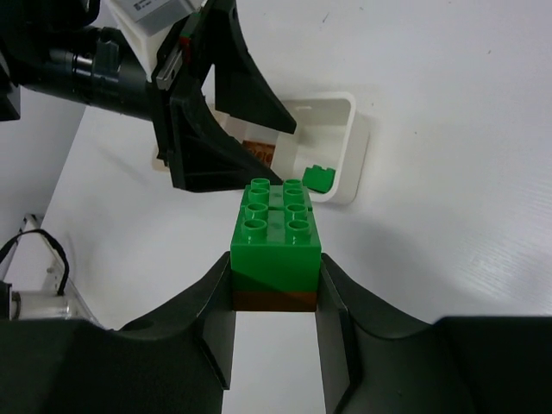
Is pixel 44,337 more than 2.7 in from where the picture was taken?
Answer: No.
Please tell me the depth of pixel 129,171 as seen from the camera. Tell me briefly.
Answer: In this image, the depth of pixel 129,171 is roughly 23 in.
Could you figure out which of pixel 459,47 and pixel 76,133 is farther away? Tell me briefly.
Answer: Of pixel 459,47 and pixel 76,133, the camera is farther from pixel 76,133.
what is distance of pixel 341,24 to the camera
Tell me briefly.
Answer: The camera is separated from pixel 341,24 by 15 in.
